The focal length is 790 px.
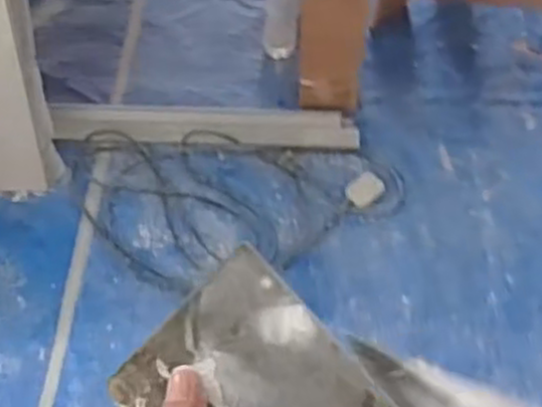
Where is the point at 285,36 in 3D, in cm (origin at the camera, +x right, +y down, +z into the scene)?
(3.5, -40.9, 191.0)

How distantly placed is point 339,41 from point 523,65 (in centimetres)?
59.2

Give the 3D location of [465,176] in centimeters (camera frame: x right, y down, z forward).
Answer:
(44.1, -6.3, 179.6)

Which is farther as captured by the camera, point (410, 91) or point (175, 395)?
point (410, 91)

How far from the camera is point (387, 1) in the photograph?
6.577 ft

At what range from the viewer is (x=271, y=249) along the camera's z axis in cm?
168.4

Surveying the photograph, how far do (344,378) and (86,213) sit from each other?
1.443m

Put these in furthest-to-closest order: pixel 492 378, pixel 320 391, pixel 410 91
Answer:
pixel 410 91, pixel 492 378, pixel 320 391

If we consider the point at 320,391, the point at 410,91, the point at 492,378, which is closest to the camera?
the point at 320,391

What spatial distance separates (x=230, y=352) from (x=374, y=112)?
1555mm

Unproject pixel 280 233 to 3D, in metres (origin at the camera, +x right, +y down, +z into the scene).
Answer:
(0.019, 0.064, 1.701)

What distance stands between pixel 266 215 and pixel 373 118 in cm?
36.6

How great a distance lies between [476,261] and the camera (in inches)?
67.03

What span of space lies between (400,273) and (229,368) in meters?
1.358

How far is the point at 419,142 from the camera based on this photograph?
6.034 feet

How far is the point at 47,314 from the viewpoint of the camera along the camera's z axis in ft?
5.292

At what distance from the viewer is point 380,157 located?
1.813 metres

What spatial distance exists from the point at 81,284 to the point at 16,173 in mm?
284

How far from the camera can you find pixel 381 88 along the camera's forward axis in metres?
1.904

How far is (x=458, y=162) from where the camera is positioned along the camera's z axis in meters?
1.813

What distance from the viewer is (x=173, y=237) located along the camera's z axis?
1.698 m

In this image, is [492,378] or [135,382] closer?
[135,382]

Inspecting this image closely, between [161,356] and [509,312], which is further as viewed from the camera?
[509,312]
